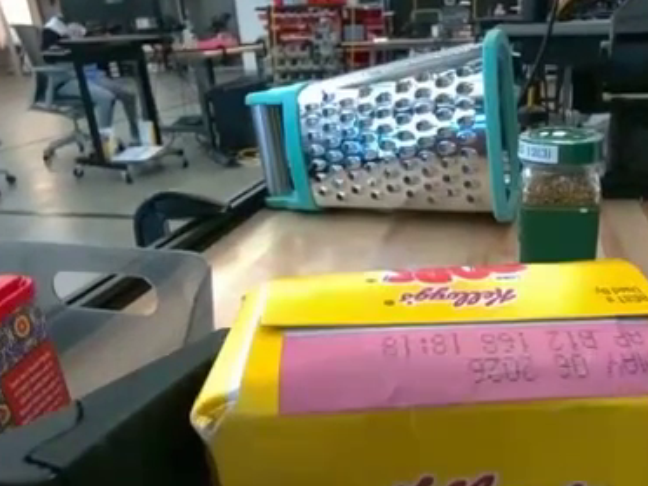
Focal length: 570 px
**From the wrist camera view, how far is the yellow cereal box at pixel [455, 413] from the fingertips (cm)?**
~4 cm

